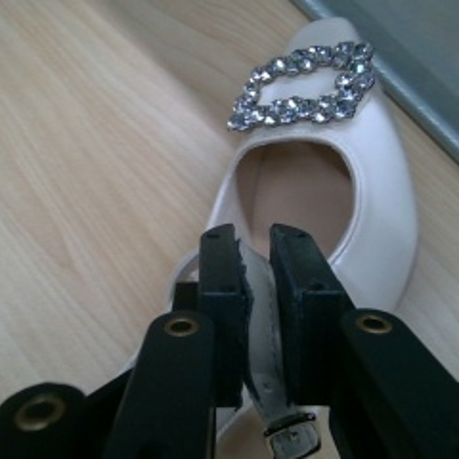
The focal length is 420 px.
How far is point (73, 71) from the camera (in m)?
0.222
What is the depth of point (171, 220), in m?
0.204
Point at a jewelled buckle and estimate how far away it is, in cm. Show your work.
Location: (347, 56)
Edges: (244, 92), (373, 78)
Size in the image = sqrt((373 - 244)^2 + (92 - 78)^2) = 130 px
True size: about 5.4 cm
Distance from the camera = focal length * true size / size in the image = 420 * 5.4 / 130 = 17.4 cm
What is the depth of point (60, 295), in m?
0.193
